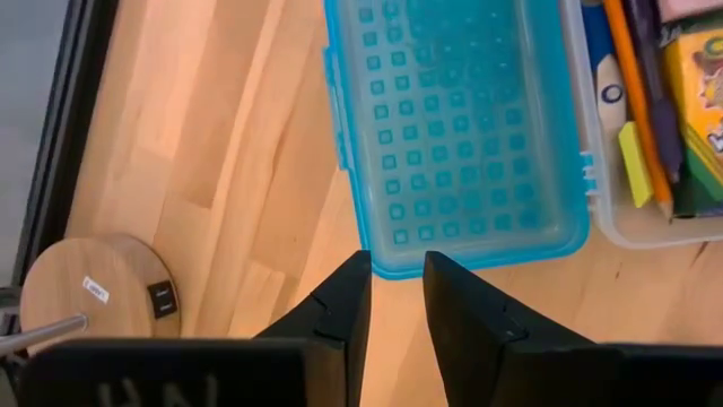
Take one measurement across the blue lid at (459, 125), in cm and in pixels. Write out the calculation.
Real size ~ 15.2 cm
Edge pixels: (338, 143), (573, 110)
Size in the image = sqrt((573 - 338)**2 + (143 - 110)**2) = 237 px
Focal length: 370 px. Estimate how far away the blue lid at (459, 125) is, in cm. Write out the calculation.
Distance = focal length * real size / size in the image = 370 * 15.2 / 237 = 23.7 cm
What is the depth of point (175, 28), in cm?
30.7
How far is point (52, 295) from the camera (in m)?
0.306
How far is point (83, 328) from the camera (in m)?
0.297
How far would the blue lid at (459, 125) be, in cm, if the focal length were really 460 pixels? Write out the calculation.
Distance = focal length * real size / size in the image = 460 * 15.2 / 237 = 29.5 cm
